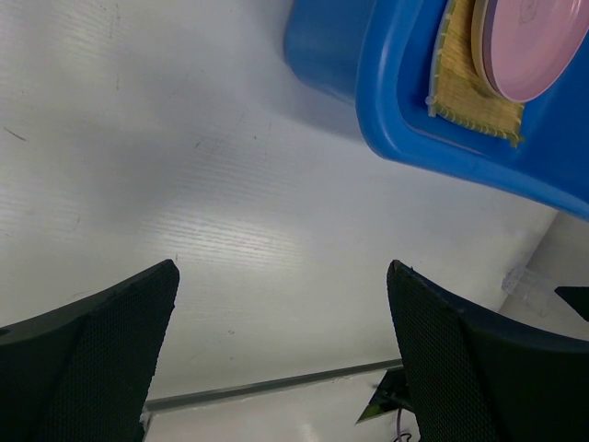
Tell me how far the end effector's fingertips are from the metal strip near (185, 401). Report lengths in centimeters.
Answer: approximately 32.8 centimeters
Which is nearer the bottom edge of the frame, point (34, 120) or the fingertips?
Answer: the fingertips
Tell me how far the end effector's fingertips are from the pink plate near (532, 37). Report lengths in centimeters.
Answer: approximately 44.5 centimeters
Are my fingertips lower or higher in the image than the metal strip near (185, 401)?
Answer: higher
